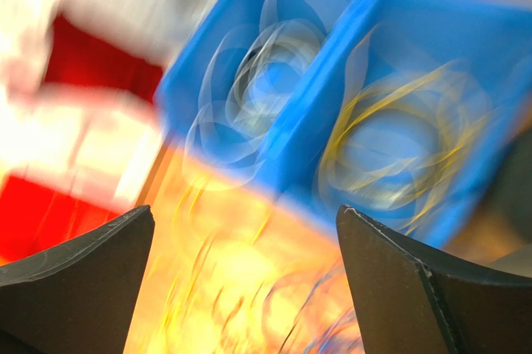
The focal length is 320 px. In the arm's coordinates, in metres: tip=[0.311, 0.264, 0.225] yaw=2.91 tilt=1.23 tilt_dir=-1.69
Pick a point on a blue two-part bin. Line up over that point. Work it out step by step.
Blue two-part bin: at (415, 34)
Spot straight below the gripper: (307, 256)
Offset right in the image ≈ 0.135 m
Offset up in the image ≈ 0.219 m
Image right, in the arm's axes = (cos(yaw), sin(yaw)) = (cos(2.91), sin(2.91)) = (-0.973, 0.230)
Image up, in the arm's axes = (-sin(yaw), cos(yaw)) = (-0.230, -0.973)
Move = offset right × image right + offset up × image up = 0.135 × (-0.973, 0.230) + 0.219 × (-0.230, -0.973) = (-0.182, -0.182) m
Target = tip + move = (0.311, 0.264) + (-0.182, -0.182) = (0.129, 0.082) m
Length of the move = √((-0.182)² + (-0.182)²) = 0.257 m
Lined up before moving (within 0.02 m)? 0.257 ≥ 0.02, so no
